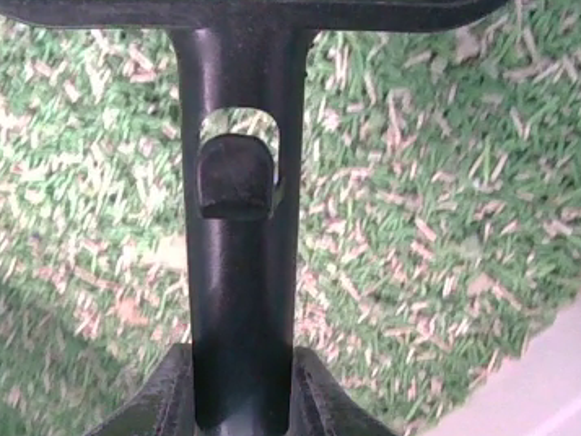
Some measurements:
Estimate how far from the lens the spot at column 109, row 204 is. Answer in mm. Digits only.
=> 219
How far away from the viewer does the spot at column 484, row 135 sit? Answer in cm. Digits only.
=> 20.6
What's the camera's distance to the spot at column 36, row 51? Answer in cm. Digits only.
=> 20.4
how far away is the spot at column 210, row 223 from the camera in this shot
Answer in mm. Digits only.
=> 118
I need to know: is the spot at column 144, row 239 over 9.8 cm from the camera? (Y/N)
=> Y
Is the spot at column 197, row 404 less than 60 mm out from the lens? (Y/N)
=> N
